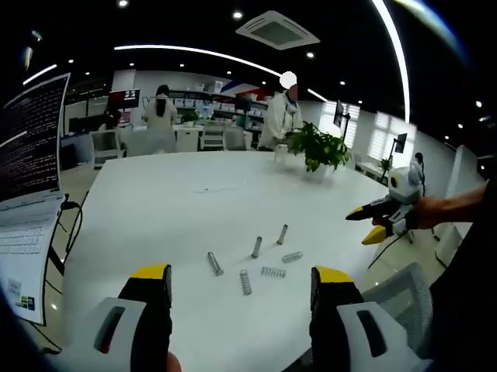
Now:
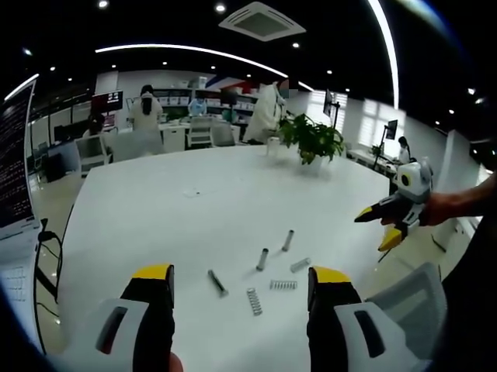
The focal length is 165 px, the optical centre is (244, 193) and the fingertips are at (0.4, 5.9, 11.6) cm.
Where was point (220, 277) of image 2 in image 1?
[218, 259]
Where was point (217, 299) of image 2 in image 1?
[213, 277]
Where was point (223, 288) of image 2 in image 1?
[219, 268]
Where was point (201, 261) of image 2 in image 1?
[202, 245]
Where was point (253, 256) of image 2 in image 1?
[249, 245]
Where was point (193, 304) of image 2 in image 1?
[190, 279]
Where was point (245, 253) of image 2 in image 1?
[242, 241]
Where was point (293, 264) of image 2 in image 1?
[286, 256]
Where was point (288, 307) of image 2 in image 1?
[277, 292]
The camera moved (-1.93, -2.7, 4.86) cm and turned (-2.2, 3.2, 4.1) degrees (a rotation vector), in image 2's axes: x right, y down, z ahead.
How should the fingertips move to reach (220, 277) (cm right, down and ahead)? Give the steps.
Same point in image 1: (218, 259)
Lens distortion: too large to triangulate
Depth ≈ 28.3 cm
Right of the camera ≈ -4.5 cm
Down from the camera ≈ 16.2 cm
Offset = (right, down, depth) − fingertips = (-4.5, 16.2, 28.3) − (0.4, 5.9, 11.6) = (-4.9, 10.3, 16.7) cm
Between the fingers? no
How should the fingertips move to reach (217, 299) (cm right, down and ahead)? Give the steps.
Same point in image 1: (213, 277)
Lens distortion: too large to triangulate
Depth ≈ 24.0 cm
Right of the camera ≈ -4.6 cm
Down from the camera ≈ 18.5 cm
Offset = (right, down, depth) − fingertips = (-4.6, 18.5, 24.0) − (0.4, 5.9, 11.6) = (-5.0, 12.6, 12.4) cm
Between the fingers? no
